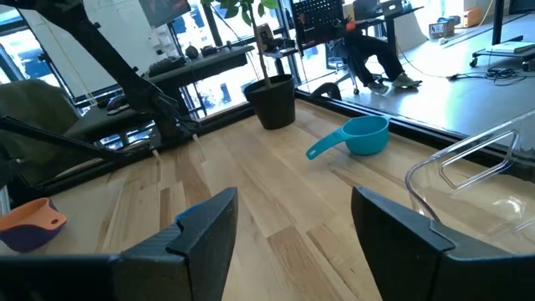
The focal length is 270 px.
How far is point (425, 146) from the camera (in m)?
0.402
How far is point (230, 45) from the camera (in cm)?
123.2
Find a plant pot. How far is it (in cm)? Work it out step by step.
Pixel: (272, 100)
Edges: (254, 109), (293, 96)
Size in the image = √((293 - 254)² + (109 - 96)²) = 41 px
Actual size ≈ 9.2 cm
Distance from the camera = focal length · actual size / size in the image = 270 · 9.2 / 41 = 60.6 cm
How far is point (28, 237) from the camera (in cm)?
44.3
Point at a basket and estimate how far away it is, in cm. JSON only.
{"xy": [476, 196], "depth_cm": 29.3}
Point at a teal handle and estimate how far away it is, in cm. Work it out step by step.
Pixel: (337, 137)
Edges: (306, 154), (344, 133)
Size in the image = √((344 - 306)² + (154 - 133)²) = 43 px
Actual size ≈ 6.7 cm
Distance from the camera = focal length · actual size / size in the image = 270 · 6.7 / 43 = 42.1 cm
